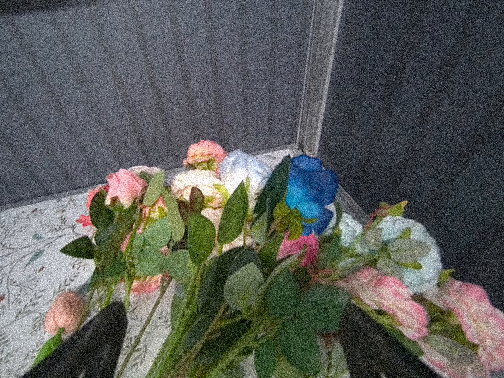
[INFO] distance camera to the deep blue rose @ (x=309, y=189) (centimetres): 19
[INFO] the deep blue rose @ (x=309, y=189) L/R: right
